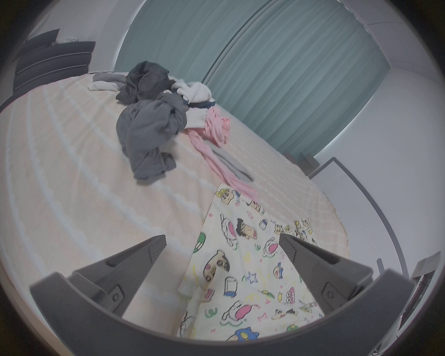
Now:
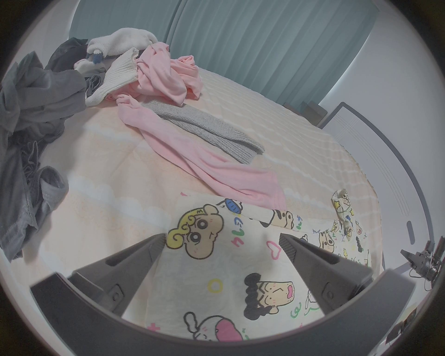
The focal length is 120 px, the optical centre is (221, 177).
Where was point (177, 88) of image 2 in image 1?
[221, 139]
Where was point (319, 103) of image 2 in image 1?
[314, 156]
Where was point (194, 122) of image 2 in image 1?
[225, 158]
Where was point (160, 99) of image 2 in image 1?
[210, 141]
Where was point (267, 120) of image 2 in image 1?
[263, 164]
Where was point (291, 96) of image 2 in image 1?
[292, 146]
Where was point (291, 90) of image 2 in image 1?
[292, 141]
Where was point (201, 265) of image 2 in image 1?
[224, 206]
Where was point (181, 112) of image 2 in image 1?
[219, 151]
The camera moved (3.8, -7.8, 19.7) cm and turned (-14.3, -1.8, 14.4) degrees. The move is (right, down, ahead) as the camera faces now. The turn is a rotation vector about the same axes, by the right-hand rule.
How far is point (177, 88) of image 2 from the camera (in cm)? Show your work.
Same point in image 1: (221, 139)
Lens distortion: too large to triangulate
Depth ~ 16.6 cm
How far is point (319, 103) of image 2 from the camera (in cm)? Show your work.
Same point in image 1: (314, 156)
Lens distortion: too large to triangulate
Depth ~ 107.3 cm
